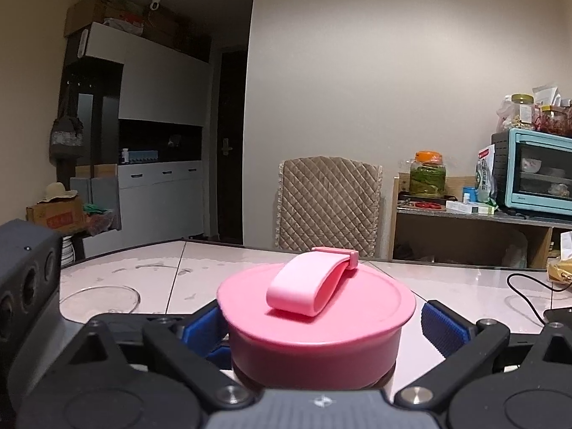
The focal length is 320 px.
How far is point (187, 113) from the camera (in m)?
2.723
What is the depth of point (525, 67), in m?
1.102
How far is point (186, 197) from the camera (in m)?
2.876
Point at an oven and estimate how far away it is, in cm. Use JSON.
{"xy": [551, 173], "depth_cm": 96.0}
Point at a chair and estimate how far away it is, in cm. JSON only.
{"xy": [329, 207], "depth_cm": 130.4}
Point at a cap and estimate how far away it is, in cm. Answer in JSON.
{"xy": [317, 325], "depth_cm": 11.2}
